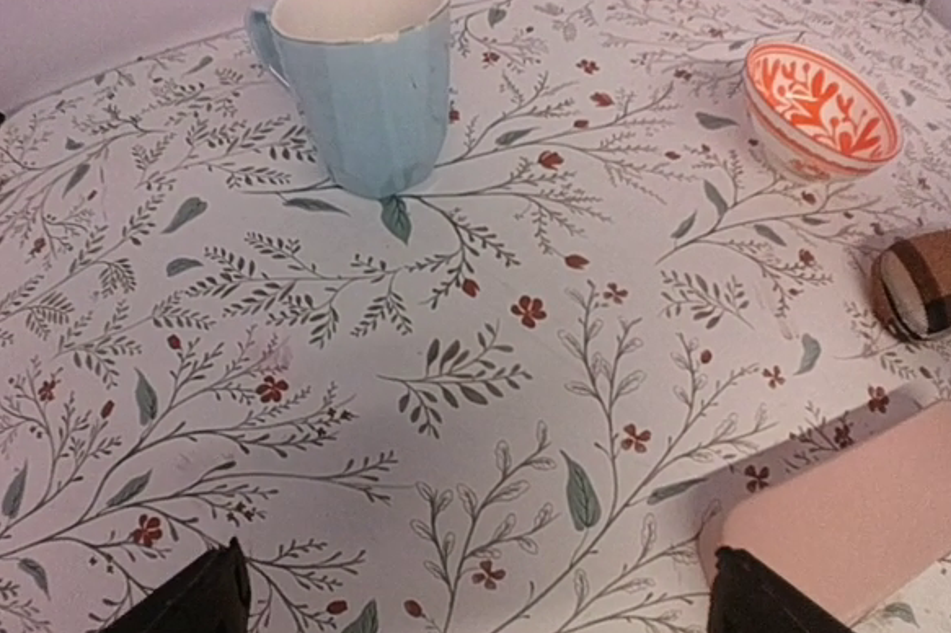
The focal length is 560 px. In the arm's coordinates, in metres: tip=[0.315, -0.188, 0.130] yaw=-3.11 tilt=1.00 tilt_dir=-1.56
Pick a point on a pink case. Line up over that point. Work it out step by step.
Pink case: at (862, 522)
Spot straight below the gripper: (470, 603)
Error right in the picture: about 0.162 m
Error up in the picture: about 0.013 m
Picture right, in the arm's axes = (cos(yaw), sin(yaw)) = (cos(-3.11), sin(-3.11)) = (-1.000, -0.032)
Picture up, in the arm's axes = (-sin(yaw), cos(yaw)) = (0.032, -1.000)
Move = error right * picture right + error up * picture up = 0.162 * (-1.000, -0.032) + 0.013 * (0.032, -1.000) = (-0.162, -0.018) m
Goal = tip + move = (0.315, -0.188) + (-0.162, -0.018) = (0.153, -0.206) m
Length of the move = sqrt((-0.162)^2 + (-0.018)^2) = 0.163 m
Lined up before moving (within 0.02 m)? 0.163 >= 0.02, so no
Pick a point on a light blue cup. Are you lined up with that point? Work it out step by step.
Light blue cup: at (369, 123)
Spot straight below the gripper: (470, 603)
Error right in the picture: about -0.047 m
Error up in the picture: about 0.193 m
Picture right, in the arm's axes = (cos(yaw), sin(yaw)) = (cos(-3.11), sin(-3.11)) = (-1.000, -0.032)
Picture up, in the arm's axes = (-sin(yaw), cos(yaw)) = (0.032, -1.000)
Move = error right * picture right + error up * picture up = -0.047 * (-1.000, -0.032) + 0.193 * (0.032, -1.000) = (0.053, -0.191) m
Goal = tip + move = (0.315, -0.188) + (0.053, -0.191) = (0.368, -0.379) m
Length of the move = sqrt(0.053^2 + (-0.191)^2) = 0.198 m
Lined up (within 0.02 m)? 0.198 >= 0.02, so no
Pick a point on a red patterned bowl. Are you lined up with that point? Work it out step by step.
Red patterned bowl: at (826, 128)
Spot straight below the gripper: (470, 603)
Error right in the picture: about 0.249 m
Error up in the picture: about 0.271 m
Picture right, in the arm's axes = (cos(yaw), sin(yaw)) = (cos(-3.11), sin(-3.11)) = (-1.000, -0.032)
Picture up, in the arm's axes = (-sin(yaw), cos(yaw)) = (0.032, -1.000)
Move = error right * picture right + error up * picture up = 0.249 * (-1.000, -0.032) + 0.271 * (0.032, -1.000) = (-0.240, -0.279) m
Goal = tip + move = (0.315, -0.188) + (-0.240, -0.279) = (0.075, -0.467) m
Length of the move = sqrt((-0.240)^2 + (-0.279)^2) = 0.368 m
Lined up (within 0.02 m)? 0.368 >= 0.02, so no
